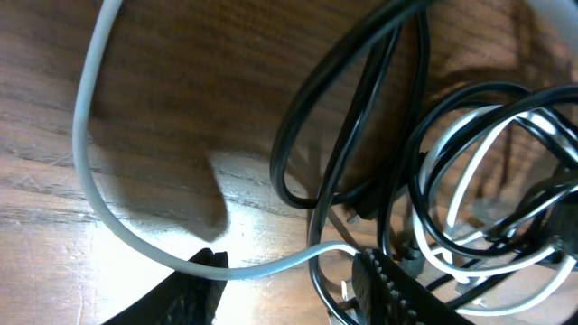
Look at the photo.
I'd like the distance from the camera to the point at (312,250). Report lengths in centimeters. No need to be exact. 11
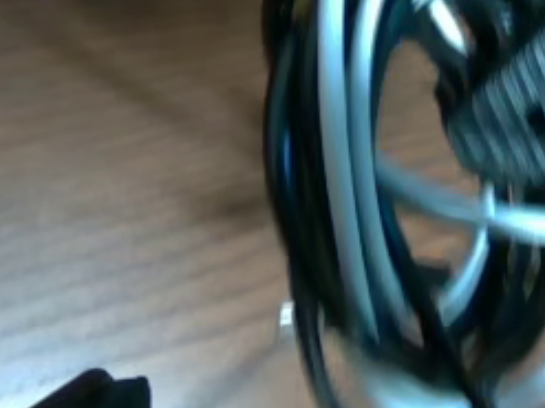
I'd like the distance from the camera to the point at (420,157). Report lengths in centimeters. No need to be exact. 27
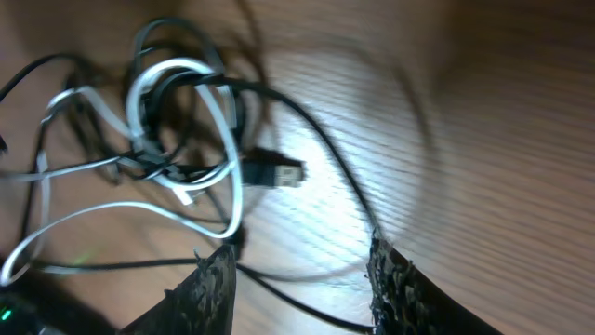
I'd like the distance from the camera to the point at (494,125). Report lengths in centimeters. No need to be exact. 12
